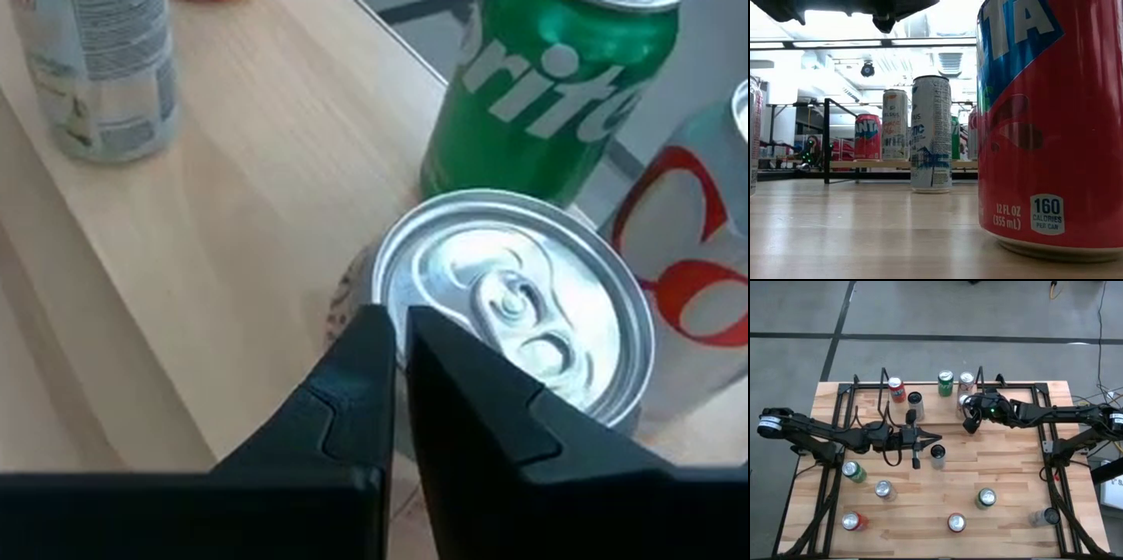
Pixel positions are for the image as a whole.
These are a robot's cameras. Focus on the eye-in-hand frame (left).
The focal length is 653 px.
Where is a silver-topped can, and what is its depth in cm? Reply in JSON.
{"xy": [517, 306], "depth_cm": 12.2}
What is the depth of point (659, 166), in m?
0.182
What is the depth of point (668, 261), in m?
0.177
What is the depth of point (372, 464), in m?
0.059
